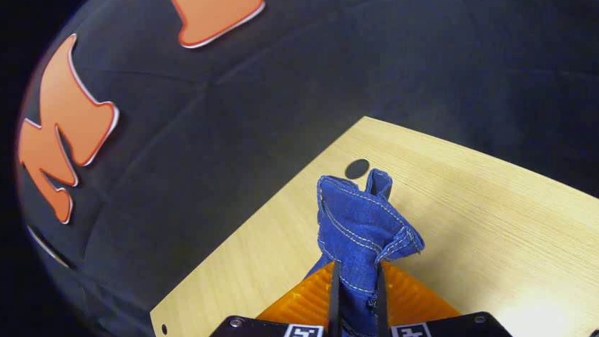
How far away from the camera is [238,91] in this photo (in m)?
0.38

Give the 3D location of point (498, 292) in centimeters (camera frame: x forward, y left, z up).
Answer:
(10.8, -15.7, -12.4)

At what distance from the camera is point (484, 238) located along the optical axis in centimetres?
15.4

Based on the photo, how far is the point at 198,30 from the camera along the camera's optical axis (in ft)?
0.97

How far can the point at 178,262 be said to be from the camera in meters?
0.50

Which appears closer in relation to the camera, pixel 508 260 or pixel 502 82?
pixel 508 260

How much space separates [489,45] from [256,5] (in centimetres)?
62.3

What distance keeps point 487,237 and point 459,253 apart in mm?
33

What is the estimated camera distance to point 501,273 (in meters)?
0.12

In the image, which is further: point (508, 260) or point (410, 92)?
point (410, 92)

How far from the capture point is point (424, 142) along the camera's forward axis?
1.018 ft

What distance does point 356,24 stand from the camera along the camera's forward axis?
38.9 centimetres

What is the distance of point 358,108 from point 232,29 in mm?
346

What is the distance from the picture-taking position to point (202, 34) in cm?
30.3

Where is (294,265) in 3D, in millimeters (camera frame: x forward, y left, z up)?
(288, 13, -148)

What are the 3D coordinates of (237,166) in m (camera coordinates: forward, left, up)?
(0.458, 0.127, 0.005)

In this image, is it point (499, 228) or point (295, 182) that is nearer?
point (499, 228)

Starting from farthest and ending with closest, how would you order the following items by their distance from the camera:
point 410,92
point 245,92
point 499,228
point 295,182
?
1. point 410,92
2. point 295,182
3. point 245,92
4. point 499,228

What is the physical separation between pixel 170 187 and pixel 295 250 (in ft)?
0.96

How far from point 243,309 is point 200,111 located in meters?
0.37

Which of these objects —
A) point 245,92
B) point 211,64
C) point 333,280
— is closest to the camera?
point 333,280

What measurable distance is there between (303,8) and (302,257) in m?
0.48

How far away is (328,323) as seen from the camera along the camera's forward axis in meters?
0.07
